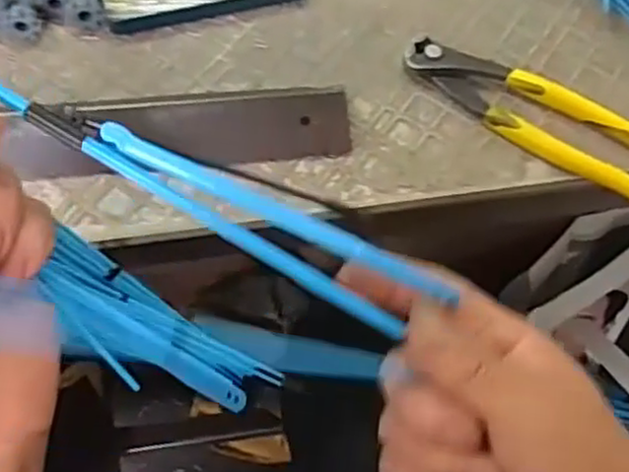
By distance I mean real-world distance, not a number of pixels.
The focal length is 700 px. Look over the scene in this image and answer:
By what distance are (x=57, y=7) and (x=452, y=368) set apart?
0.33 metres

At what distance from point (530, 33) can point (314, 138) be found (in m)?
0.16

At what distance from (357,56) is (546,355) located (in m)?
0.23

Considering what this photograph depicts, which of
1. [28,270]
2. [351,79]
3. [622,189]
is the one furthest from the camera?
[351,79]

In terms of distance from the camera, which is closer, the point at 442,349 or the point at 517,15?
the point at 442,349

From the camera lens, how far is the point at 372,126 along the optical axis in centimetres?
40.1

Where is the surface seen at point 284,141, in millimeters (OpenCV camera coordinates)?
(-17, -53, 388)

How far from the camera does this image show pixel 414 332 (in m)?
0.25

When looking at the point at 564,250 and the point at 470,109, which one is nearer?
the point at 470,109

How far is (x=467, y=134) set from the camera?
0.40 metres

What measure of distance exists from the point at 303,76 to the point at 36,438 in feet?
0.85

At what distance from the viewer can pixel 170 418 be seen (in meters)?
1.07

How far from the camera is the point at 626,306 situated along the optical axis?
79.8 centimetres

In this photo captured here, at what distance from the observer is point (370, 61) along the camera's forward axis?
0.42m

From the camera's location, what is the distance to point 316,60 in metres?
0.42

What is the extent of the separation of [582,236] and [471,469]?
20.98 inches

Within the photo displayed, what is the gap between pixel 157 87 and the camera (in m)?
0.41

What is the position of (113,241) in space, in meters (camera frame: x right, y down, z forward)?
(-0.106, 0.003, 0.373)

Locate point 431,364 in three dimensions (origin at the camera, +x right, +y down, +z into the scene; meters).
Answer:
(0.041, 0.045, 0.248)

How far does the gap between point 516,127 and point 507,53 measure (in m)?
0.07

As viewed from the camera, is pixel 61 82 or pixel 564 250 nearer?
pixel 61 82

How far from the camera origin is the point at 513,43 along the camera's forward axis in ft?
1.41

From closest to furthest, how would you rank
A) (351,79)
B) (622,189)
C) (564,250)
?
(622,189)
(351,79)
(564,250)
